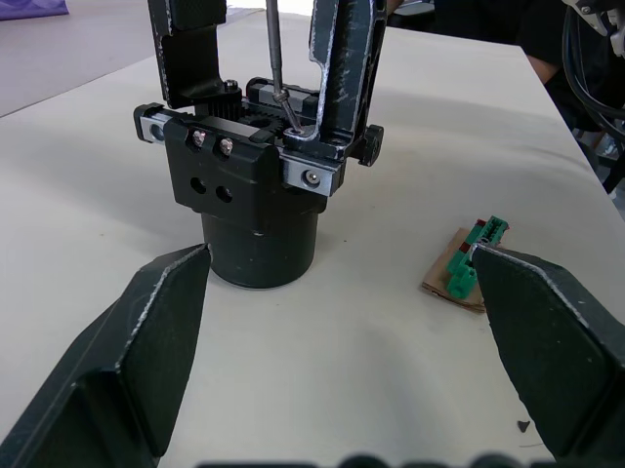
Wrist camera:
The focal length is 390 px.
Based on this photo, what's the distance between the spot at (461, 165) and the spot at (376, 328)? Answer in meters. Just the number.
0.151
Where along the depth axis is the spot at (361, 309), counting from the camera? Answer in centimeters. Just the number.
14.7
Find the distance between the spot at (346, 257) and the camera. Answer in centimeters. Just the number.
16.9
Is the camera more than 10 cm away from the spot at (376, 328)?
Yes.
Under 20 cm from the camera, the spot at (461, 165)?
No.
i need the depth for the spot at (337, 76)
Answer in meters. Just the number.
0.098
